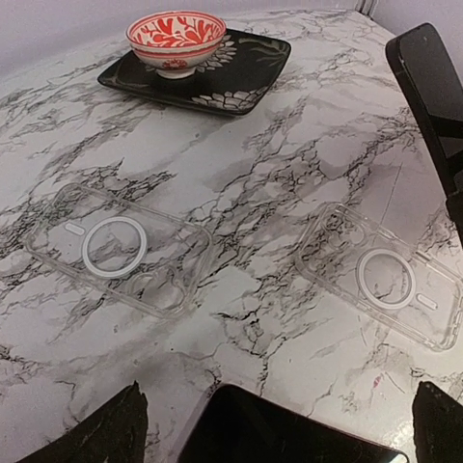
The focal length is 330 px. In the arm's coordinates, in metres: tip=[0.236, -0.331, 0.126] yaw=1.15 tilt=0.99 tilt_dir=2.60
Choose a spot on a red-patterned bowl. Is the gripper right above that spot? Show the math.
Red-patterned bowl: at (189, 36)
Where the gripper would land: (248, 411)
Gap right in the picture ≈ -0.097 m
Gap up in the picture ≈ 0.401 m
Picture right, in the arm's axes = (cos(yaw), sin(yaw)) = (cos(1.15), sin(1.15)) = (0.408, 0.913)
Picture up, in the arm's axes = (-sin(yaw), cos(yaw)) = (-0.913, 0.408)
Move = gap right · picture right + gap up · picture up = -0.097 · (0.408, 0.913) + 0.401 · (-0.913, 0.408) = (-0.406, 0.075) m
Target = tip + move = (0.236, -0.331) + (-0.406, 0.075) = (-0.170, -0.256) m
Distance to move = √((-0.406)² + 0.075²) = 0.413 m
Lined up (within 0.02 m)? 0.413 ≥ 0.02, so no
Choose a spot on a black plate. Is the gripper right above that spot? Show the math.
Black plate: at (234, 79)
Where the gripper would land: (248, 411)
Gap right in the picture ≈ -0.030 m
Gap up in the picture ≈ 0.345 m
Picture right, in the arm's axes = (cos(yaw), sin(yaw)) = (cos(1.15), sin(1.15)) = (0.408, 0.913)
Picture up, in the arm's axes = (-sin(yaw), cos(yaw)) = (-0.913, 0.408)
Move = gap right · picture right + gap up · picture up = -0.030 · (0.408, 0.913) + 0.345 · (-0.913, 0.408) = (-0.327, 0.113) m
Target = tip + move = (0.236, -0.331) + (-0.327, 0.113) = (-0.091, -0.218) m
Distance to move = √((-0.327)² + 0.113²) = 0.346 m
Lined up (within 0.02 m)? 0.346 ≥ 0.02, so no
